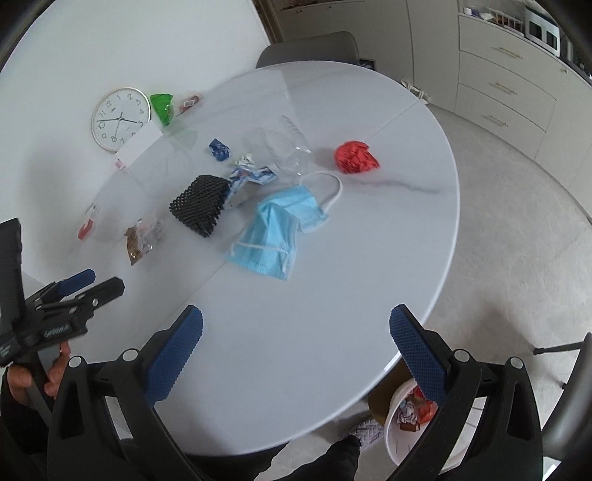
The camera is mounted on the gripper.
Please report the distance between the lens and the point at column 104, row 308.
359mm

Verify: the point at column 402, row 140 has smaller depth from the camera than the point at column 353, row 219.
No

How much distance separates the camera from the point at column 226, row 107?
613mm

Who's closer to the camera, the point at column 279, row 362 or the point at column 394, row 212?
The point at column 279, row 362

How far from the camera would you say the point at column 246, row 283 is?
293mm

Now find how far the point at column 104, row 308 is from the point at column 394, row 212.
593mm

